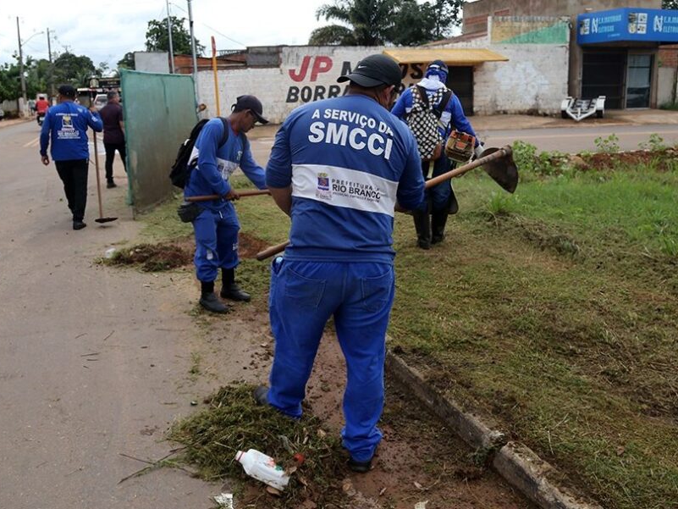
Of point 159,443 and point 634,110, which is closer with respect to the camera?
point 159,443

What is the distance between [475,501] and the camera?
322 cm

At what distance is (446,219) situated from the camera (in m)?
7.56

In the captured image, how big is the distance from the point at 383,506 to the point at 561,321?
233cm

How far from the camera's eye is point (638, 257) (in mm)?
6124

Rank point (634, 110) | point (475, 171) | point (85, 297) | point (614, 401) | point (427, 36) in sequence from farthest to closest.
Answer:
point (427, 36) → point (634, 110) → point (475, 171) → point (85, 297) → point (614, 401)

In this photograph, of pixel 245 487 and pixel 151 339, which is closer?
pixel 245 487

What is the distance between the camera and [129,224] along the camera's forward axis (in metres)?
9.05

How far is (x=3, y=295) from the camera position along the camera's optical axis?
614cm

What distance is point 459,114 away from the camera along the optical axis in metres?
6.85

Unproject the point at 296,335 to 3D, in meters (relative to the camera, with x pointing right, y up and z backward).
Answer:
(-0.21, -0.40, -3.36)

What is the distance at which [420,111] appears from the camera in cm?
676

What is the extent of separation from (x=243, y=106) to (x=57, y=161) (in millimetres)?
4318

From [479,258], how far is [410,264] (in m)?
0.66

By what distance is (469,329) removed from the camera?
4973 millimetres

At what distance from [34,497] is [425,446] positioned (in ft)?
6.48

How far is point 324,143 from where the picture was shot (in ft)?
10.5

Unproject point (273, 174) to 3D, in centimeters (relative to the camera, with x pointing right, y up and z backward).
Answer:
(-33, 40, -347)

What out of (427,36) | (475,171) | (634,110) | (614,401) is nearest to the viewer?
(614,401)

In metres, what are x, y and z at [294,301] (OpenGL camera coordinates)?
(-0.22, -0.23, -3.29)

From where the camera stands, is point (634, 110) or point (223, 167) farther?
point (634, 110)

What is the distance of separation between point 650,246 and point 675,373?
2.45 m

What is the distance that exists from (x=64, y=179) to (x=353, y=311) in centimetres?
666
